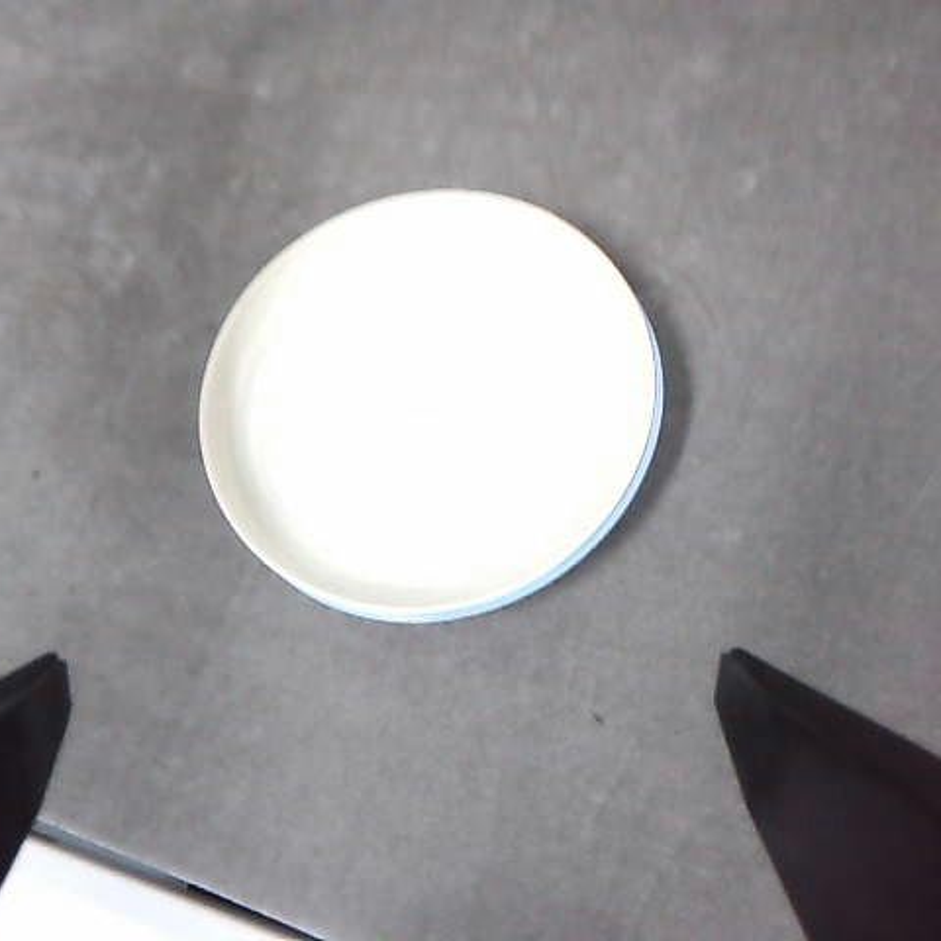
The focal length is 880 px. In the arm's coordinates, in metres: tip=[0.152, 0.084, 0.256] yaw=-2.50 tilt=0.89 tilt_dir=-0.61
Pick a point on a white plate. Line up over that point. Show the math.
White plate: at (434, 402)
Going straight down, the gripper lands at: (621, 828)
Gap right in the image ≈ -0.066 m
Gap up in the image ≈ 0.185 m
Image right, in the arm's axes = (cos(yaw), sin(yaw)) = (cos(-2.50), sin(-2.50)) = (-0.801, -0.598)
Image up, in the arm's axes = (-sin(yaw), cos(yaw)) = (0.598, -0.801)
Move = gap right × image right + gap up × image up = -0.066 × (-0.801, -0.598) + 0.185 × (0.598, -0.801) = (0.163, -0.109) m
New position = tip + move = (0.152, 0.084) + (0.163, -0.109) = (0.315, -0.025) m
Distance to move = √(0.163² + (-0.109)²) = 0.196 m
Lined up to begin with (within 0.02 m)? 0.196 ≥ 0.02, so no
